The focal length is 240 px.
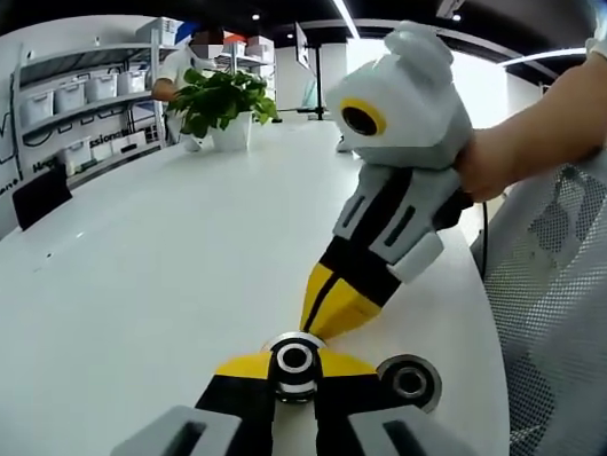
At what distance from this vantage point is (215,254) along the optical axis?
0.24 meters

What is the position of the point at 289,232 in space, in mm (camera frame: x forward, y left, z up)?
(277, 16, -5)

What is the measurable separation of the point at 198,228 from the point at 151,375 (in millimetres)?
202

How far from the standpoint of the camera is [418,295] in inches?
7.17

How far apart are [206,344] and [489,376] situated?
201mm

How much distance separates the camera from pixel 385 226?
144 millimetres

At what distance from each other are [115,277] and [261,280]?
0.17m

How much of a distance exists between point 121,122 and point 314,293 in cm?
305.2

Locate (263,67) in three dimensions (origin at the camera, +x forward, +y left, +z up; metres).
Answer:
(4.086, 0.793, 3.285)

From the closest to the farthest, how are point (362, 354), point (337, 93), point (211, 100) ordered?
point (337, 93) < point (362, 354) < point (211, 100)

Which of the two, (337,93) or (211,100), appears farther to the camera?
(211,100)

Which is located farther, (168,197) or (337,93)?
(168,197)

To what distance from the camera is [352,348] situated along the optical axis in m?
0.14

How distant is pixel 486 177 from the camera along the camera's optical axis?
5.00 inches

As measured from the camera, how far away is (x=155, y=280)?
0.20 meters

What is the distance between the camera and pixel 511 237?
0.19 m

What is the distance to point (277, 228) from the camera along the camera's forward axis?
284 millimetres

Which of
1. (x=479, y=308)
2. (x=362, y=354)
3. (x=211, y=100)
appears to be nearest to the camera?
(x=362, y=354)

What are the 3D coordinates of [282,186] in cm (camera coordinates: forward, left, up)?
(41.4, 3.7, 7.3)

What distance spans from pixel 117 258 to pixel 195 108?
59.1 cm

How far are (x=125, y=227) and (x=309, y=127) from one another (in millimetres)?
1171

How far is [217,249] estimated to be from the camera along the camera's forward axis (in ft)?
0.81
